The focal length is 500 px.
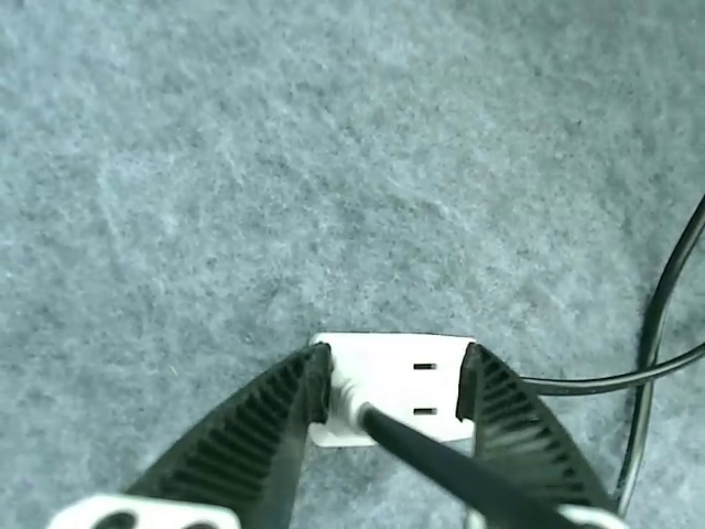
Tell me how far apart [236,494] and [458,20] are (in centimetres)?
16.6

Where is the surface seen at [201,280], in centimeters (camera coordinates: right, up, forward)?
(-4.8, -0.5, 14.6)

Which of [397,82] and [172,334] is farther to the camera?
[397,82]

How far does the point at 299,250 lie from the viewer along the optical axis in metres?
0.153

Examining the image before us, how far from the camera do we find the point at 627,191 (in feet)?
0.599

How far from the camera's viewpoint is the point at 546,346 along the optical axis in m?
0.167

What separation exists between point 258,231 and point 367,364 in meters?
0.053

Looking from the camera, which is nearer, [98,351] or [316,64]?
[98,351]

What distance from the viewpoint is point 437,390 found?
0.131m

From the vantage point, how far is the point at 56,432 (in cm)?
13.3

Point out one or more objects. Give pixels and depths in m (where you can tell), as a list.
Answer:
- black cable [441,454]
- grey desk [220,166]: 0.152 m

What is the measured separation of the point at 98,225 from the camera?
0.466 ft

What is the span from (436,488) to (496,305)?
6.0 centimetres

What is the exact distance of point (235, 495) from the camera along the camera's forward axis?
0.080 metres

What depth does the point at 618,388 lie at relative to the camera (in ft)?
0.547

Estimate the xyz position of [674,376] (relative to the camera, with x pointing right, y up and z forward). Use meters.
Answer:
(0.109, -0.039, 0.176)

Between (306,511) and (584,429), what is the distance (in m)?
0.093

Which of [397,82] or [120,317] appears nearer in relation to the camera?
[120,317]
